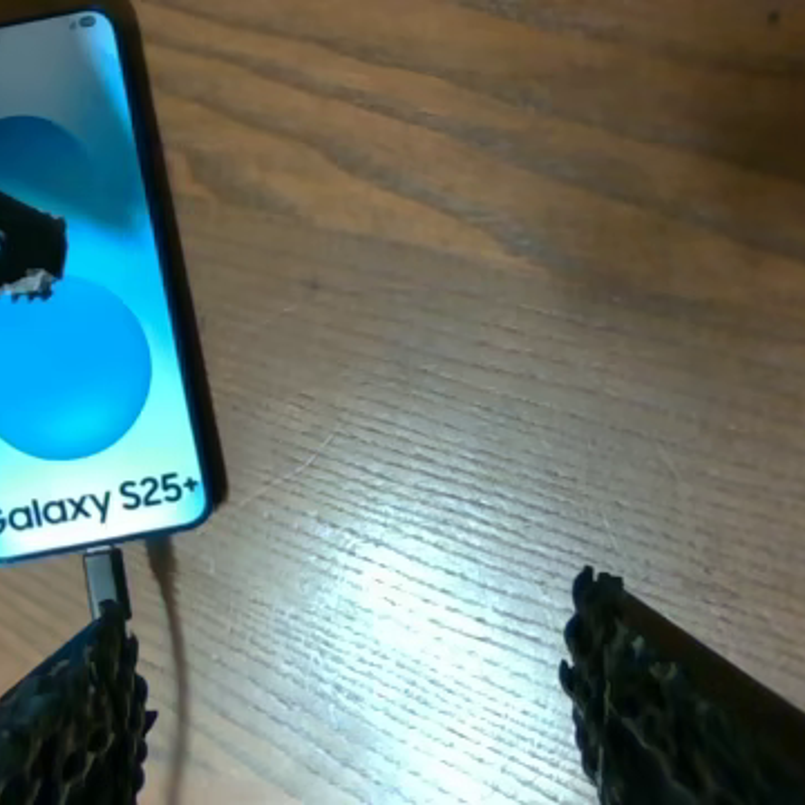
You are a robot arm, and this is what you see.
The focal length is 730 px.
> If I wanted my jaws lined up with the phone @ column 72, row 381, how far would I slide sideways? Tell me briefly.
Should be 7.9 centimetres left.
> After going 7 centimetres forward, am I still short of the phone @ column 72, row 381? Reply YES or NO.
YES
